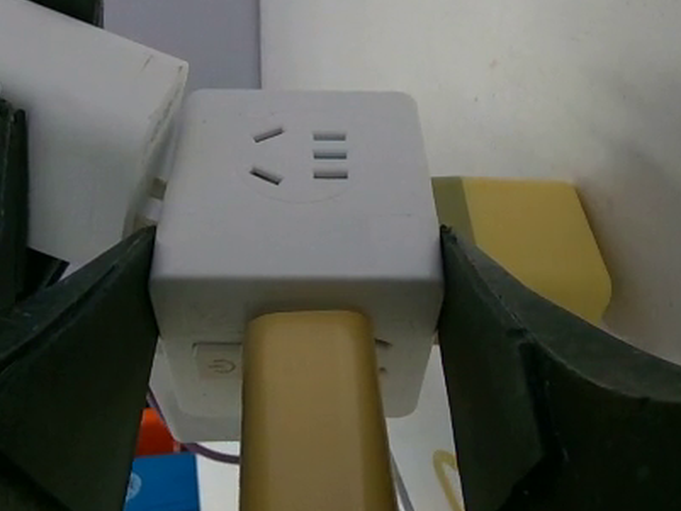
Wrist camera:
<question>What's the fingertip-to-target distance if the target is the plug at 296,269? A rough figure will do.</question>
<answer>I'd put it at 1 in.</answer>
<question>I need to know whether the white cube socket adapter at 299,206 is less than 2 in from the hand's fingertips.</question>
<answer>yes</answer>
